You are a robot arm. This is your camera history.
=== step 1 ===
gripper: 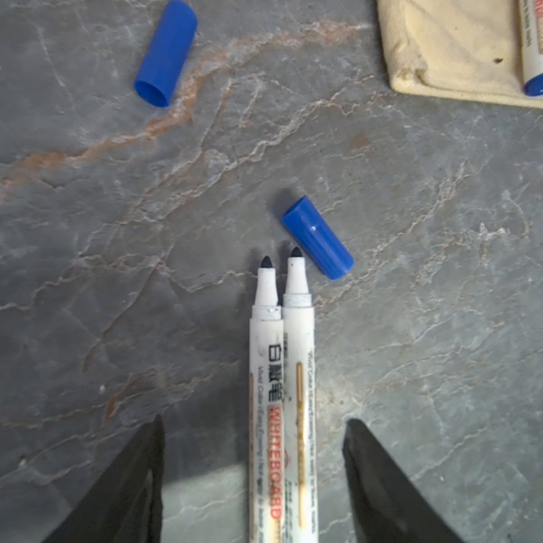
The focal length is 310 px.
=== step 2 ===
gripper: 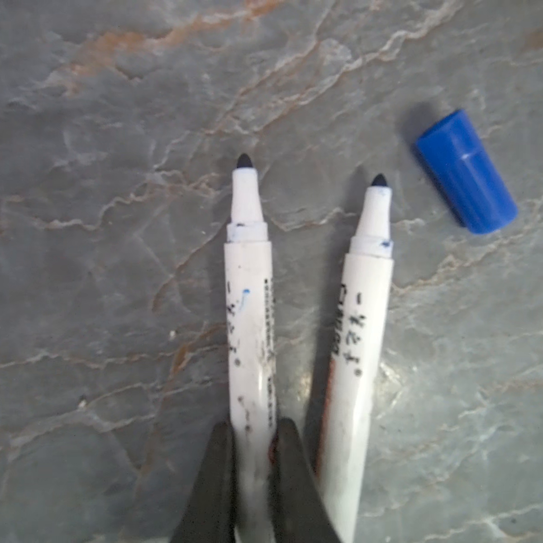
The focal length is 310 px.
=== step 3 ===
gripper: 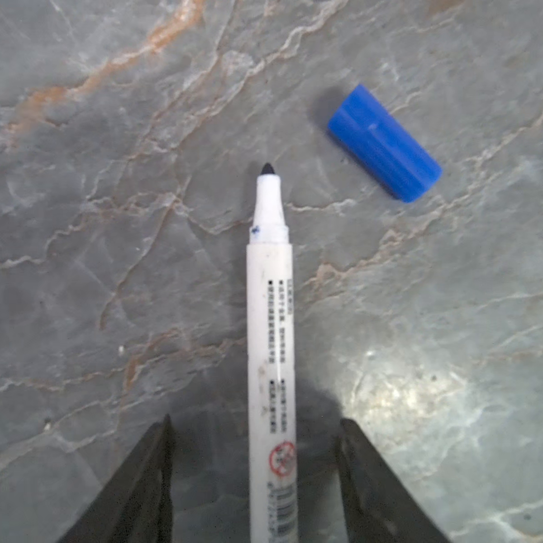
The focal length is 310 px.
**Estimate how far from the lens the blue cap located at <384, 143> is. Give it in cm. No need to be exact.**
9 centimeters

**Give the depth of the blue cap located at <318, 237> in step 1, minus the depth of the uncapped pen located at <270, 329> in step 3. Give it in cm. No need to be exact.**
4 centimeters

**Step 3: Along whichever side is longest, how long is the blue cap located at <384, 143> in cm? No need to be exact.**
3 centimeters

